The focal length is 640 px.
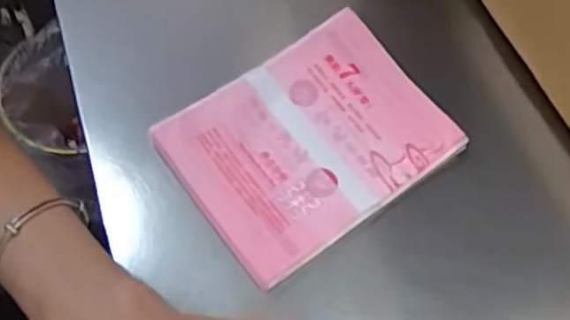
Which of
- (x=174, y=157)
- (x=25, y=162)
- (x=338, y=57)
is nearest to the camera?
(x=25, y=162)

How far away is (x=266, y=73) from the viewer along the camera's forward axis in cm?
42.5

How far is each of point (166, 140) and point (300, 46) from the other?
113mm

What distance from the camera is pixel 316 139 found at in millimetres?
418

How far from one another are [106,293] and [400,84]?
9.38 inches

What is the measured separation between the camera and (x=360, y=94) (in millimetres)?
434

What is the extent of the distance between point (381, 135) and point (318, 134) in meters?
0.041

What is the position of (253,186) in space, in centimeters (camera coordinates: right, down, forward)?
(-1.9, 1.6, 39.8)

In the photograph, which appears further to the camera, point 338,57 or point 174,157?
point 338,57

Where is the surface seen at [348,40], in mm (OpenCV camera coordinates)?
(43, -81, 437)

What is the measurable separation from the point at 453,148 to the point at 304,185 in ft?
0.332

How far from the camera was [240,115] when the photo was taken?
412mm

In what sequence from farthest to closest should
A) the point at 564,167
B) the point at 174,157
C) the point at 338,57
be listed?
the point at 564,167
the point at 338,57
the point at 174,157

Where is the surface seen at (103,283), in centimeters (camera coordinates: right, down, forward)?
(-8.7, 5.9, 30.6)

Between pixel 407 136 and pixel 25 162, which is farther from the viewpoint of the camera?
pixel 407 136

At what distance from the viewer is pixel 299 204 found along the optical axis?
39.6cm

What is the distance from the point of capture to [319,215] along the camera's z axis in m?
0.392

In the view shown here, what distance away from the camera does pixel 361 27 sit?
1.442ft

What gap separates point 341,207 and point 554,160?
0.942ft

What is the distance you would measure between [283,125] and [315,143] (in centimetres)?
2.4

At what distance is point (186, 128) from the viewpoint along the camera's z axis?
0.404m

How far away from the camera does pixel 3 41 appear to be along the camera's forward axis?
3.752ft
